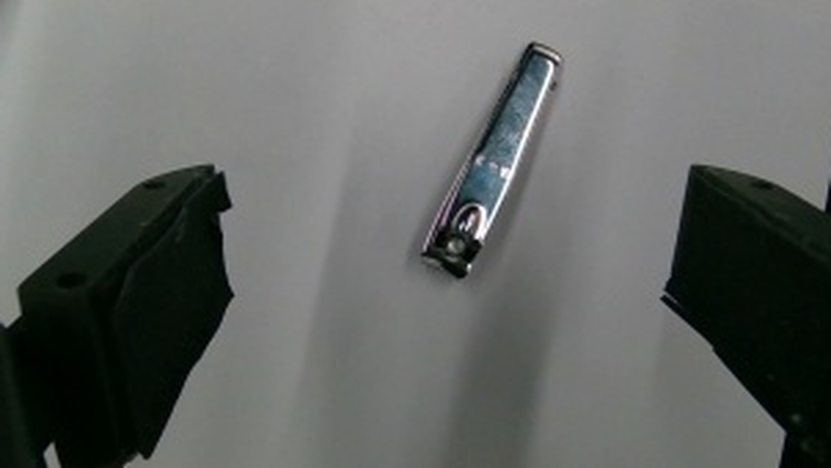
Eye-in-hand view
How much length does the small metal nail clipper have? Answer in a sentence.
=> The object referred to as the small metal nail clipper is roughly 5.7 cm long.
